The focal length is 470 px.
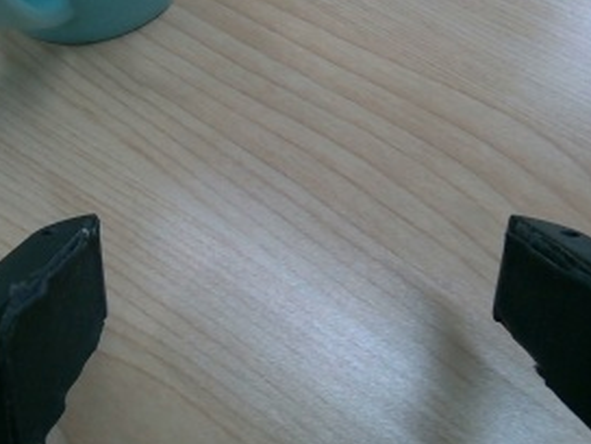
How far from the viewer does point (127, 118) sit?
0.142 m

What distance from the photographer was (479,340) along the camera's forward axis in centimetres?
11.5

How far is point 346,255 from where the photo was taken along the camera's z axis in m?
0.124

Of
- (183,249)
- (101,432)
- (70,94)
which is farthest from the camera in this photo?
(70,94)

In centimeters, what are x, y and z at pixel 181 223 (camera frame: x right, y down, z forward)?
(-3.1, 0.0, 12.6)

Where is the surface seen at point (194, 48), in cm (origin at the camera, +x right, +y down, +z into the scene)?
(-3.5, -5.9, 15.7)

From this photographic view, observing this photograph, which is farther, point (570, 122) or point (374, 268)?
point (570, 122)

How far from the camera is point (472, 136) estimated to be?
0.145 meters

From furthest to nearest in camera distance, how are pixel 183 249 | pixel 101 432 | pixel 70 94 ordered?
pixel 70 94 > pixel 183 249 > pixel 101 432

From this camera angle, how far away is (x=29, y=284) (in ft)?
0.216

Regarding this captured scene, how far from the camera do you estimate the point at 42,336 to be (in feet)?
0.220

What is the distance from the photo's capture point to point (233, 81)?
15.0 centimetres

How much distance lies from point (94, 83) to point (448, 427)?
0.458 ft

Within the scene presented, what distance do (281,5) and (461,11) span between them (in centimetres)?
6.4

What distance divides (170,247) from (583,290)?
0.295ft

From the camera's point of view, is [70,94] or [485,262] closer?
[485,262]

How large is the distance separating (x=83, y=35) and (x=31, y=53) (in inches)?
0.79

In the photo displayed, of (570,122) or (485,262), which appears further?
(570,122)

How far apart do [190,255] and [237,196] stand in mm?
21

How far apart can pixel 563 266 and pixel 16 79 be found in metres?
0.161

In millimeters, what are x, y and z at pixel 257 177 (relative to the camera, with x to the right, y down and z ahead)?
(-11, -13, 134)

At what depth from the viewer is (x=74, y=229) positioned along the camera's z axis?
8.4 centimetres

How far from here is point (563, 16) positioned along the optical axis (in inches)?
6.77
